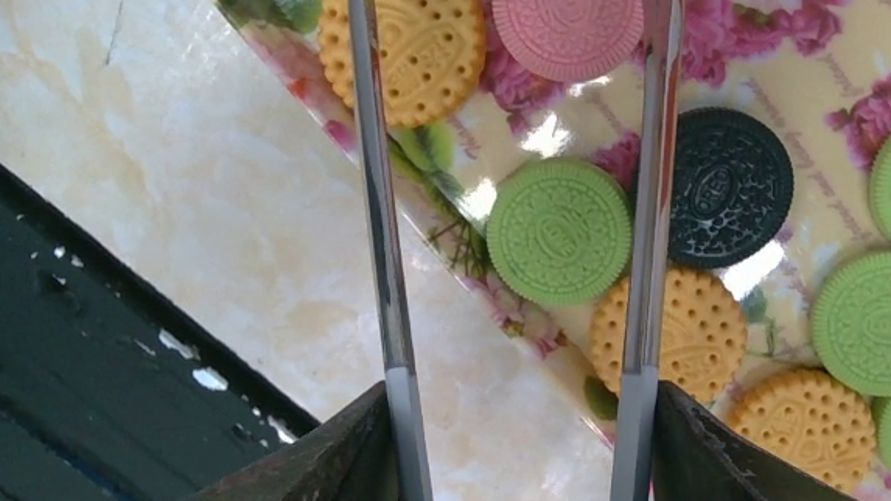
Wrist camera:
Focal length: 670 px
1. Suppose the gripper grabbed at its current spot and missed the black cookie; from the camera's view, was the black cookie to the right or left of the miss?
right
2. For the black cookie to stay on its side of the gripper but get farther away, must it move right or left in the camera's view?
right
